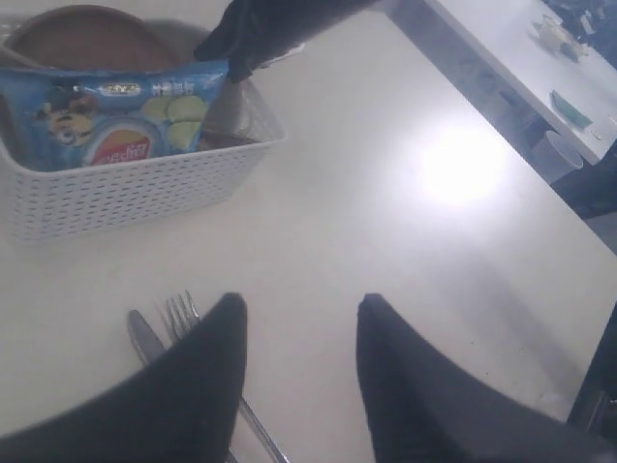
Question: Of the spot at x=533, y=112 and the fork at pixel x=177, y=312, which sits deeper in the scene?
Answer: the spot at x=533, y=112

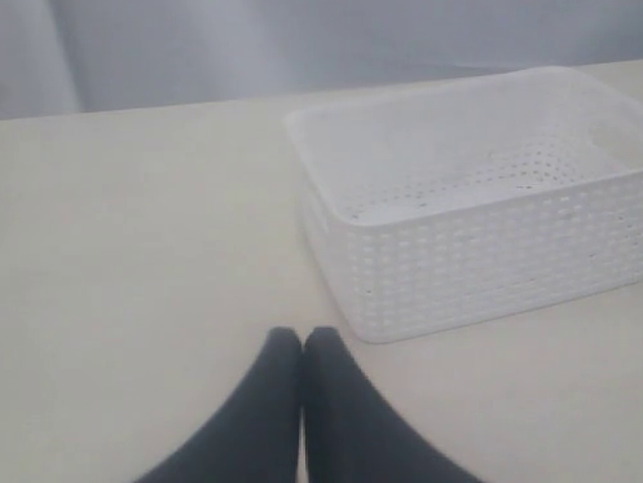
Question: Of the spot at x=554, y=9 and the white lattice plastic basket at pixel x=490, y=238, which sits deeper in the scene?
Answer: the spot at x=554, y=9

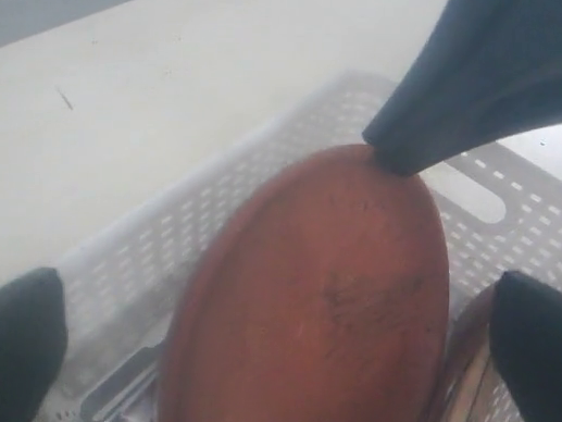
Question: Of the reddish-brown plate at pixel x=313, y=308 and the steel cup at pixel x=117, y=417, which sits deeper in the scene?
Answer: the steel cup

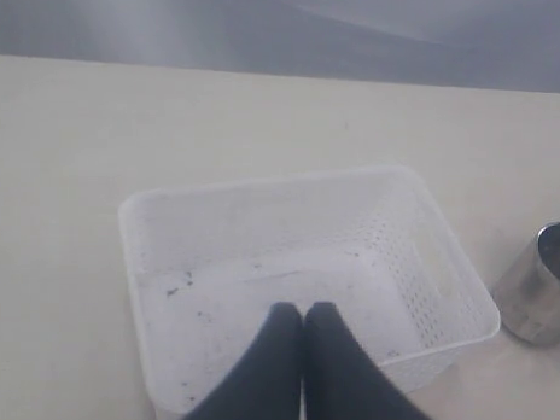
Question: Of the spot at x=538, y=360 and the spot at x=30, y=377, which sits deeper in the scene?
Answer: the spot at x=538, y=360

